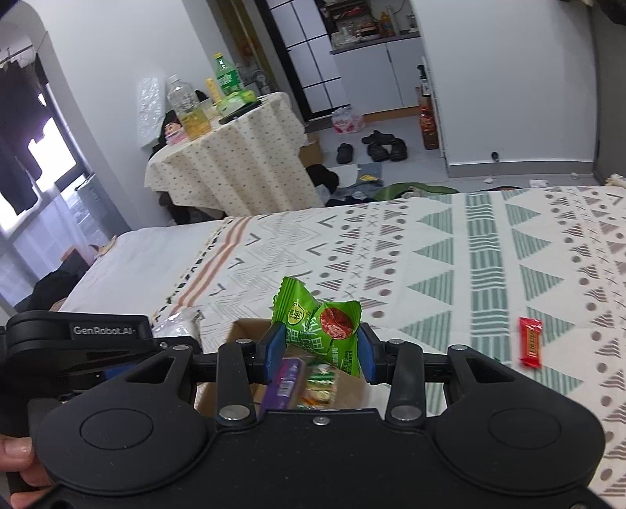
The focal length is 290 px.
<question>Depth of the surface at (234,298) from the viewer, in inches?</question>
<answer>The depth is 22.0 in.</answer>
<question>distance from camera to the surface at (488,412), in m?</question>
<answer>The camera is 0.051 m from the surface at (488,412).</answer>
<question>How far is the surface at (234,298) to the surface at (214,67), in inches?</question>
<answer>That's roughly 59.6 in.</answer>
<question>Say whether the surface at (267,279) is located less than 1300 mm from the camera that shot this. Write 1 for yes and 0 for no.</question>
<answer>1</answer>
